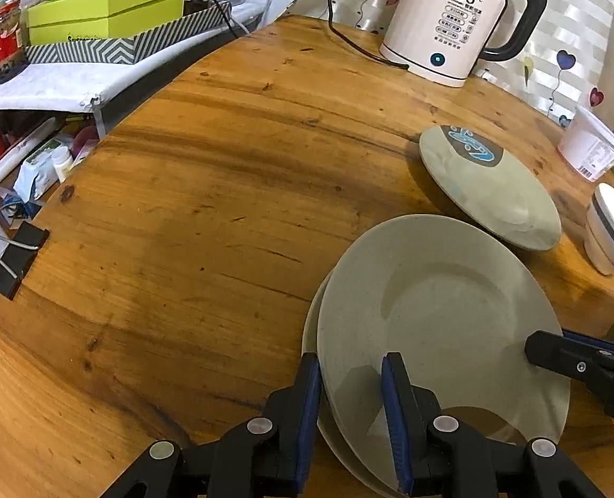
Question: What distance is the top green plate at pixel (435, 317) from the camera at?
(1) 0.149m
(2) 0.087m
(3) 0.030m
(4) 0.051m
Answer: (1) 0.149m

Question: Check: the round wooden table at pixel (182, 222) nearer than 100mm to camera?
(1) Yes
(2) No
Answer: (2) No

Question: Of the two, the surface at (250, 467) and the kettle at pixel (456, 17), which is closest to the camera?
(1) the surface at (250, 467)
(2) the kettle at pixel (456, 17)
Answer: (1) the surface at (250, 467)

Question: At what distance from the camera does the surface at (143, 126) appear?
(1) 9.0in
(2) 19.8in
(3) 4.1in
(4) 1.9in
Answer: (1) 9.0in

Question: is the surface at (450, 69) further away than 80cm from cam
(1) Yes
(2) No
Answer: (2) No

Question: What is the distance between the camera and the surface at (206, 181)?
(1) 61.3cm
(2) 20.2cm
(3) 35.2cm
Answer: (2) 20.2cm

